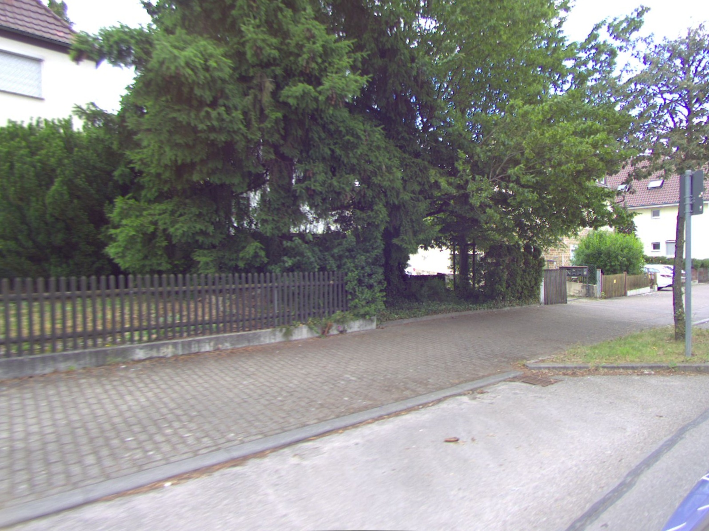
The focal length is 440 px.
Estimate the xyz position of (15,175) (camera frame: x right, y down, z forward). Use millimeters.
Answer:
(-6058, -1540, 7971)

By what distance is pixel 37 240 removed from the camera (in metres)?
8.48

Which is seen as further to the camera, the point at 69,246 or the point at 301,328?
the point at 69,246

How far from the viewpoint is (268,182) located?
25.8ft

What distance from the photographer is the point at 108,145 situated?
29.9 ft

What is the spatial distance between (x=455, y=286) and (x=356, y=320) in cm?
651

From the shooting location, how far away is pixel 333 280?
27.2 ft

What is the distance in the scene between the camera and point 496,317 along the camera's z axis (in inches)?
430

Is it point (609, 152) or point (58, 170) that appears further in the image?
point (58, 170)

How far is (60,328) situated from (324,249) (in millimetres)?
4670

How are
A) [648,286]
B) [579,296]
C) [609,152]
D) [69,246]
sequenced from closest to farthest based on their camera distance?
[609,152] → [69,246] → [579,296] → [648,286]

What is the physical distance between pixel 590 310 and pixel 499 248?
350cm

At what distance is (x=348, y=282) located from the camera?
8392 millimetres

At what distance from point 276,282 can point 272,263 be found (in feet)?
3.35

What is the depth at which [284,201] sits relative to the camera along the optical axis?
796 centimetres

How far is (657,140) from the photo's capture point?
7.56m

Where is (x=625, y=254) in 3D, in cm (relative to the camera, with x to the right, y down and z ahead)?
(1297, -49, 2081)

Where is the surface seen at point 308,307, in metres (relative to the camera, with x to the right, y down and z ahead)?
(-0.86, 0.74, 8.17)

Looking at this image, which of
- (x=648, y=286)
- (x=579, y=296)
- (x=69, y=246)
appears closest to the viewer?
(x=69, y=246)

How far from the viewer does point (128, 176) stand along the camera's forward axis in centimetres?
931

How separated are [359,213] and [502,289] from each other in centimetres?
587

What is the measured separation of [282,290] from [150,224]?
2.59 metres

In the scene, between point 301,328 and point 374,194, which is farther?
point 374,194
